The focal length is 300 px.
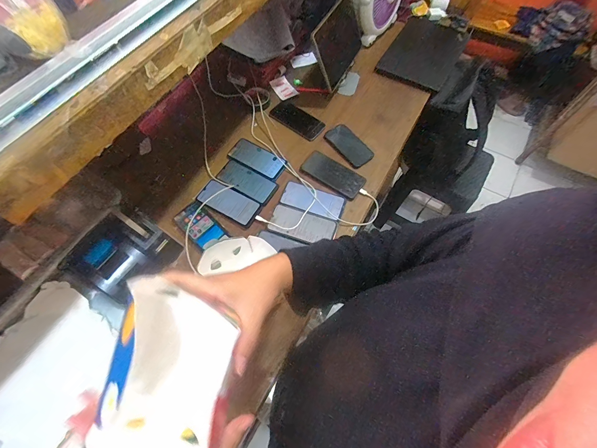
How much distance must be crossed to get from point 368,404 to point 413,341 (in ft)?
0.30

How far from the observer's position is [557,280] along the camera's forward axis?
0.869 feet

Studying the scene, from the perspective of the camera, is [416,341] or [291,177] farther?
[291,177]

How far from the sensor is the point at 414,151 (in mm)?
1141

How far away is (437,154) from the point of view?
43.98 inches

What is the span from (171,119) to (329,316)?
0.65 meters

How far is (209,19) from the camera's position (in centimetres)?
48.0

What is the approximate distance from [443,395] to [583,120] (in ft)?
5.04

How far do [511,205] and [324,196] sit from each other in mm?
513

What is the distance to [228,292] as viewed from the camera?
30.0 cm

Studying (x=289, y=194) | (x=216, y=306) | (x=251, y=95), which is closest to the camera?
(x=216, y=306)

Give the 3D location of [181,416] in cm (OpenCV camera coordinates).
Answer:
(-10.5, 17.4, 26.7)

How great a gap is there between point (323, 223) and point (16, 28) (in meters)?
0.59

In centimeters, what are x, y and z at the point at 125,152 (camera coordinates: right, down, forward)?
(-41.7, -17.3, 71.2)

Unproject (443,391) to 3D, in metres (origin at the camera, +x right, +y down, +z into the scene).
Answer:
(0.164, 0.188, 0.333)

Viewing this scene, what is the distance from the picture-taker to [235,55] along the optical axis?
0.83 m

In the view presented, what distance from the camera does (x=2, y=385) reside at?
548mm

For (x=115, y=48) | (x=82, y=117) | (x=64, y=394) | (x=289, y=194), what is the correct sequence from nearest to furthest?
(x=82, y=117)
(x=115, y=48)
(x=64, y=394)
(x=289, y=194)

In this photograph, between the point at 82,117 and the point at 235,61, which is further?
the point at 235,61

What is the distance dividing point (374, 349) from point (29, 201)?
0.47m

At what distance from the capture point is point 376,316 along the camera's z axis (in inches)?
14.44

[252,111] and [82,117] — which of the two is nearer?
[82,117]

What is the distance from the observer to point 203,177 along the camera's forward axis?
78.6 centimetres
